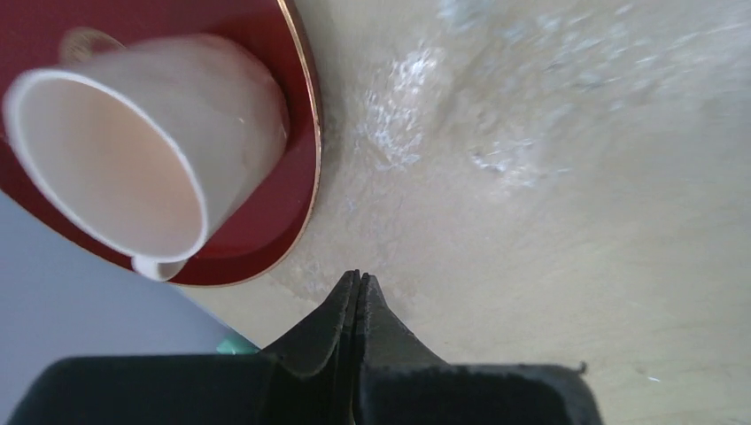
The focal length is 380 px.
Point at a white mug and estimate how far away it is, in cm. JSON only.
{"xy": [197, 130], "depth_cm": 14.7}
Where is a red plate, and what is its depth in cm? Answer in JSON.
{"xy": [254, 241], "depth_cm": 28.8}
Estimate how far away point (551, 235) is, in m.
0.22
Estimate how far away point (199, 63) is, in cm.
16.4
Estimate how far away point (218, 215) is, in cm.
16.3
